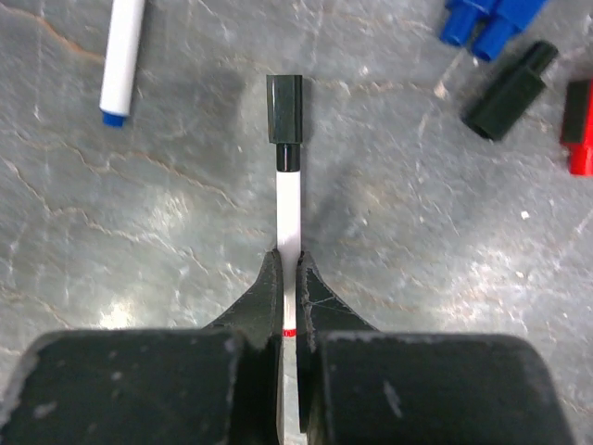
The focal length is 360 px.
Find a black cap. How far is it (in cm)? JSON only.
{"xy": [517, 87], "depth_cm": 11.9}
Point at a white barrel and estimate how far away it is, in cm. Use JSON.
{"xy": [126, 13], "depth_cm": 12.2}
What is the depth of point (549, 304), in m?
0.154
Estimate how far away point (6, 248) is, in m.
0.160
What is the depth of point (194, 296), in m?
0.161
